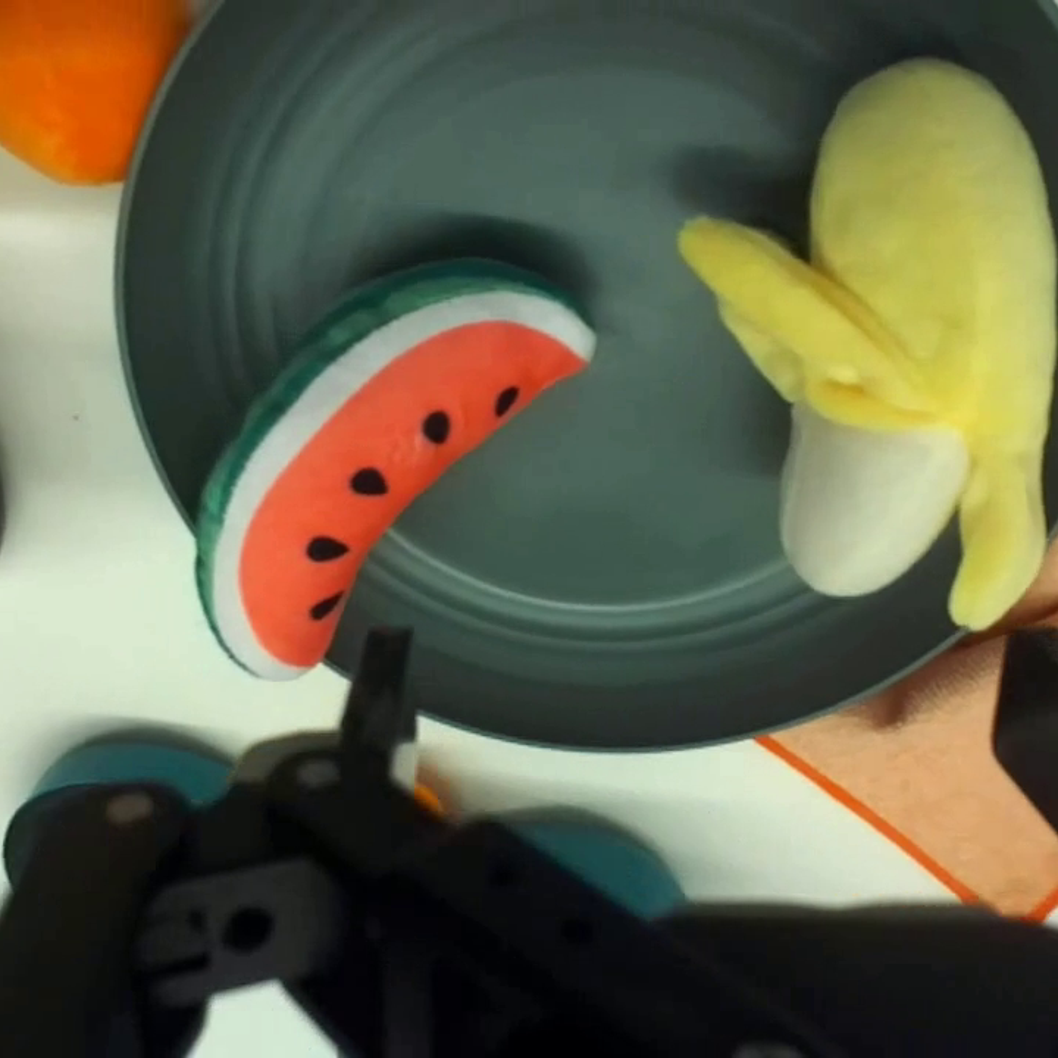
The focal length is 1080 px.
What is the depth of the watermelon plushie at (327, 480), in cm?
28.7
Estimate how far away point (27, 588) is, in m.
0.376
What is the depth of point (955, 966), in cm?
9.0
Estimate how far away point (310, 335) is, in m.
0.276
